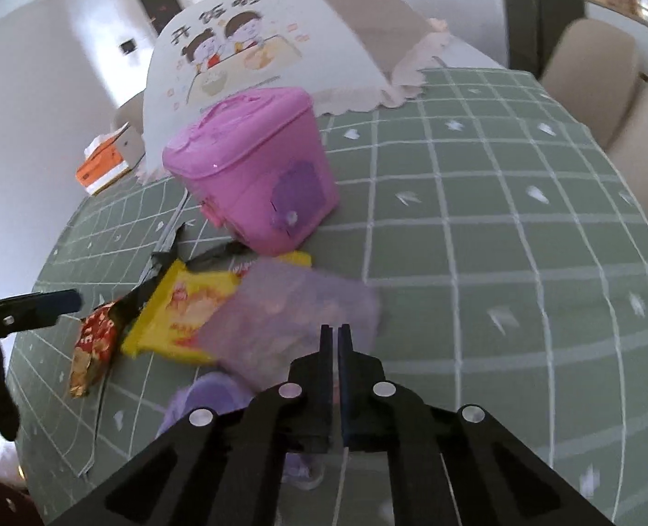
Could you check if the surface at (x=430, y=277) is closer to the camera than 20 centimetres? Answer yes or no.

Yes.

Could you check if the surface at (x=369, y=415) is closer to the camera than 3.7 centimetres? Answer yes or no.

No.

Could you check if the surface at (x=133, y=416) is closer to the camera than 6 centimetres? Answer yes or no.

No.

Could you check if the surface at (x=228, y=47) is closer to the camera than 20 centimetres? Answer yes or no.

No.

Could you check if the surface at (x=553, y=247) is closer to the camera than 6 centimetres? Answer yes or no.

No.

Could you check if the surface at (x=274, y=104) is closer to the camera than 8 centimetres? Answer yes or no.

No.

